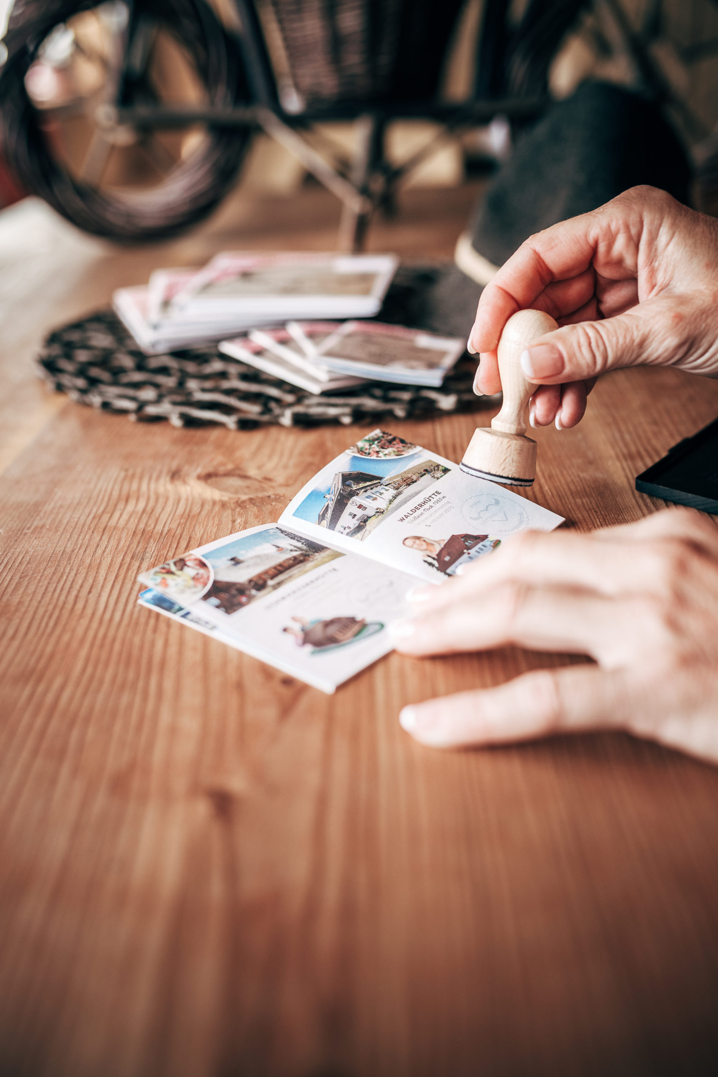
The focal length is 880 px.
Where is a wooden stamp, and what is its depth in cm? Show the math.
Position in the image: (509, 422)
Edge pixels: (496, 481), (528, 310)
Span in pixels = sqrt((528 - 496)^2 + (481 - 310)^2) = 174 px
Real span ≈ 8.2 cm
Distance from the camera = focal length * real span / span in pixels = 880 * 8.2 / 174 = 41.5 cm
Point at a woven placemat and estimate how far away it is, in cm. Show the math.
Position in the image: (233, 381)
Edge pixels: (42, 375), (472, 378)
Span in pixels = sqrt((472 - 42)^2 + (378 - 375)^2) = 430 px
Real span ≈ 27.2 cm
Distance from the camera = focal length * real span / span in pixels = 880 * 27.2 / 430 = 55.7 cm
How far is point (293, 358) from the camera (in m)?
0.553
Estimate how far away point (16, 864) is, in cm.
28.4
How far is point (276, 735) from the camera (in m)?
0.316
